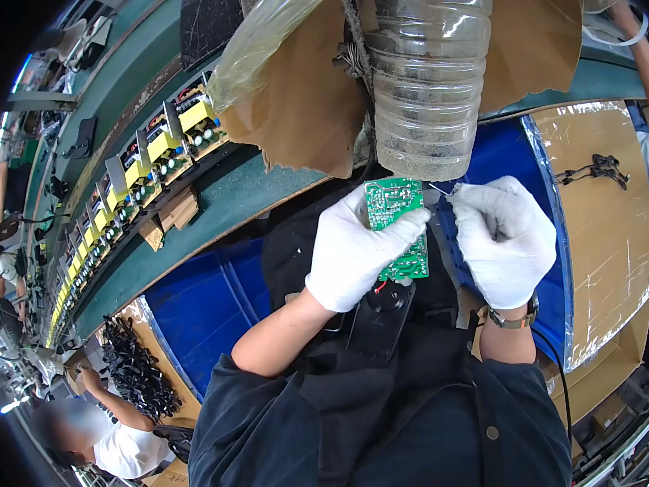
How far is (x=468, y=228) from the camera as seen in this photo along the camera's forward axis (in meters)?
0.152

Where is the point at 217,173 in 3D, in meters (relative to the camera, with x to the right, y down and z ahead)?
(-0.140, -0.091, 0.293)

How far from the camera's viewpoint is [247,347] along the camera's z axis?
0.300 metres

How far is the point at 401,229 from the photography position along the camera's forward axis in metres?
0.175

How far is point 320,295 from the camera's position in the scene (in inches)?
8.26

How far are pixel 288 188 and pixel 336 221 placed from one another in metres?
0.101

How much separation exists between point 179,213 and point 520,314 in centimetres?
42.1

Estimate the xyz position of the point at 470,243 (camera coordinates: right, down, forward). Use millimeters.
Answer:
(100, -1, 150)

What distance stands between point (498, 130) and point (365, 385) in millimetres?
434

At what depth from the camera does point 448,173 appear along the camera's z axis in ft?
0.435

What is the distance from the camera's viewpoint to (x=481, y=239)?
5.74 inches

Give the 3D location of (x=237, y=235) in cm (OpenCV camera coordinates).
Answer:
(-32.0, -3.2, 87.7)

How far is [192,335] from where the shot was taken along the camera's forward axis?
48.8 centimetres

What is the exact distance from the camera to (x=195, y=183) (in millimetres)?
297

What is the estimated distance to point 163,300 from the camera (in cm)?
46.3
